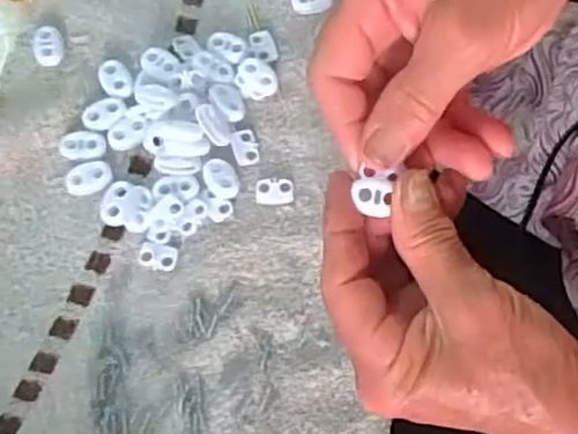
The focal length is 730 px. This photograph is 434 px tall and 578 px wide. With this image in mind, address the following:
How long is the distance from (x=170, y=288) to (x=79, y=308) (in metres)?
0.04

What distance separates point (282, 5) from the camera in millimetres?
397

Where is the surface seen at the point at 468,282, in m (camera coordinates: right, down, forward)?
(0.067, 0.025, 0.267)

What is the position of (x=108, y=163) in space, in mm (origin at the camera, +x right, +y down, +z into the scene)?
(-89, -26, 370)

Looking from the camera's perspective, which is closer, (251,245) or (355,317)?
(355,317)

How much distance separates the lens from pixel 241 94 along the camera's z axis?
37.8 centimetres

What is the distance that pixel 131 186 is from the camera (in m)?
0.36

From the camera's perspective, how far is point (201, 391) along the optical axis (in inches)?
13.18

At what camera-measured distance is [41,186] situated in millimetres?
371

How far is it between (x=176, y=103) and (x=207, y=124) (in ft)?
0.06

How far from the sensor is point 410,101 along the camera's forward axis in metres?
0.27

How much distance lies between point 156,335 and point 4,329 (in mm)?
71

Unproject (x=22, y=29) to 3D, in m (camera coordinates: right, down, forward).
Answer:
(-0.141, -0.099, 0.400)

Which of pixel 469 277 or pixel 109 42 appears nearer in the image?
pixel 469 277

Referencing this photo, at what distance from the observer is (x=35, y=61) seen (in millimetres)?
392

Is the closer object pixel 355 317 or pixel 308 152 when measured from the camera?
pixel 355 317

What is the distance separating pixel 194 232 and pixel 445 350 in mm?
144

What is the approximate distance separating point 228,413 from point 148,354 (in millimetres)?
46

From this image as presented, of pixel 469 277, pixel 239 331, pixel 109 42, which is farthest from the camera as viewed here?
pixel 109 42

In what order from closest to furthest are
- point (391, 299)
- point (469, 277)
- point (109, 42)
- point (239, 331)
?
1. point (469, 277)
2. point (391, 299)
3. point (239, 331)
4. point (109, 42)

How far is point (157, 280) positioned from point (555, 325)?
7.21 inches

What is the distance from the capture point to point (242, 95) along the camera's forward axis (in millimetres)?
378

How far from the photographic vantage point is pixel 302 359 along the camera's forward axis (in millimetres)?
337
